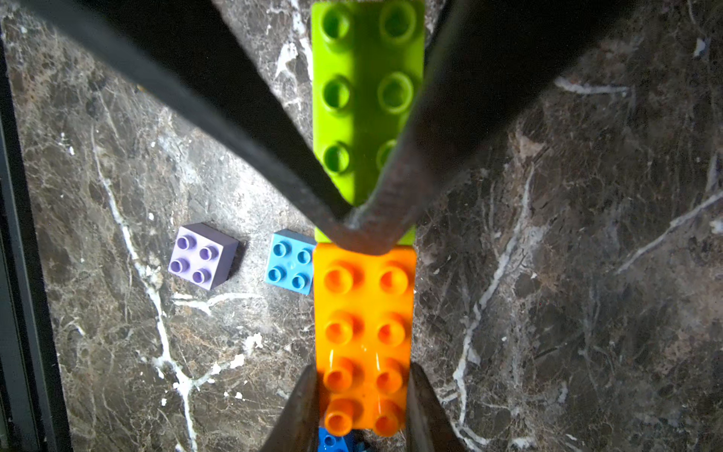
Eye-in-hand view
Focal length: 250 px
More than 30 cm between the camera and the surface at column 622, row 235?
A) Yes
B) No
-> B
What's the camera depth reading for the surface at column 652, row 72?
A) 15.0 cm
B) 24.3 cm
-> A
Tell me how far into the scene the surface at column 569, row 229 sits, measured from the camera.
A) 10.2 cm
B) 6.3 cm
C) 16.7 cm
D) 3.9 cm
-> C
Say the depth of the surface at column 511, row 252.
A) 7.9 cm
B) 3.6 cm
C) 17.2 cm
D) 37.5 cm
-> C
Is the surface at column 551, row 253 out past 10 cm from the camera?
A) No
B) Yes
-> B
